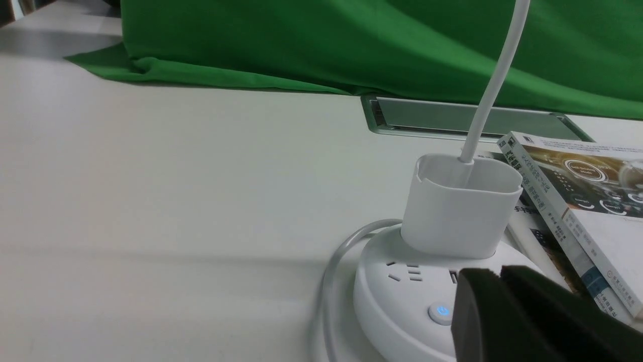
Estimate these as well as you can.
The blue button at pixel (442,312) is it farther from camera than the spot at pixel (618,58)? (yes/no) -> no
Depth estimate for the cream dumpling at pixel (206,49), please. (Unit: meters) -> I can't find the cream dumpling in this picture.
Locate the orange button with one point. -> I can't find the orange button in this picture.
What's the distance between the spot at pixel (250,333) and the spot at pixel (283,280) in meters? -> 0.049 m
